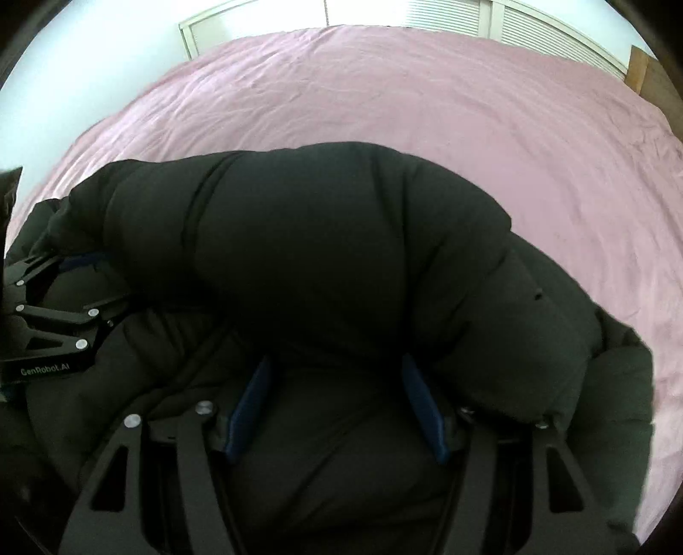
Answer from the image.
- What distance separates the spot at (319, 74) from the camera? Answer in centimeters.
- 25.3 cm
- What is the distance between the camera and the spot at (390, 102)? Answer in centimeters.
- 20.7 cm
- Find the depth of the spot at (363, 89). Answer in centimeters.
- 22.0 cm
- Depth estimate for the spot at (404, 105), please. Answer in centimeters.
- 20.3 cm
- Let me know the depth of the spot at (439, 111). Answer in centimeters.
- 19.5 cm
